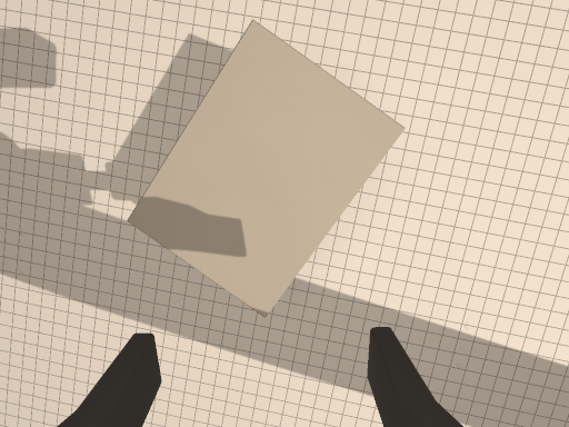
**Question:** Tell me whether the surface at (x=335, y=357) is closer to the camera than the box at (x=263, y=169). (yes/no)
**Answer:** No.

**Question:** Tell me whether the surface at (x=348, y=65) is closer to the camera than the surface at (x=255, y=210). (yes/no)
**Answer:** No.

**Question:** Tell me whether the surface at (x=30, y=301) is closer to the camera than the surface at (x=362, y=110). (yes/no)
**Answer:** No.

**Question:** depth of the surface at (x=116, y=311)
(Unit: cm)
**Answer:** 26.8

